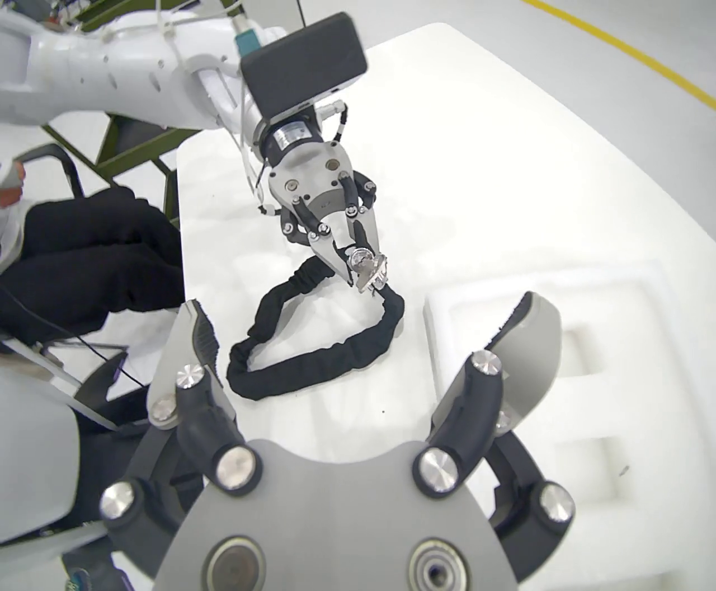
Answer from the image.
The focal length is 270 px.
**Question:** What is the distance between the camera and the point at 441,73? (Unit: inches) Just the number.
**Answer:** 16.5

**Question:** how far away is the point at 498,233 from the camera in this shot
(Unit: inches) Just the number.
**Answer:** 11.7

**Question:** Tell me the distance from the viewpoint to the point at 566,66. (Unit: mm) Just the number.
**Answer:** 1216

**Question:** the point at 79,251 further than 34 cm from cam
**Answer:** Yes

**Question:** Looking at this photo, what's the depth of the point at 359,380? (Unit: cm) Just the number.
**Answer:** 27.8

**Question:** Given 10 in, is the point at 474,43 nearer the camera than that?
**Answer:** No

